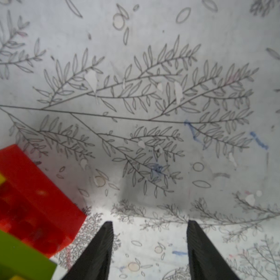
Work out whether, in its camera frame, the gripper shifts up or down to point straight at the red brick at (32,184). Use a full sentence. For the fingers to point right at the red brick at (32,184), the wrist-cam view says move up.
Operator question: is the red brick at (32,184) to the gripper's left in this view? yes
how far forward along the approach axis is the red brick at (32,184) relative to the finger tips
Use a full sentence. Along the gripper's pointing direction, the red brick at (32,184) lies ahead of the fingertips by 0.009 meters.
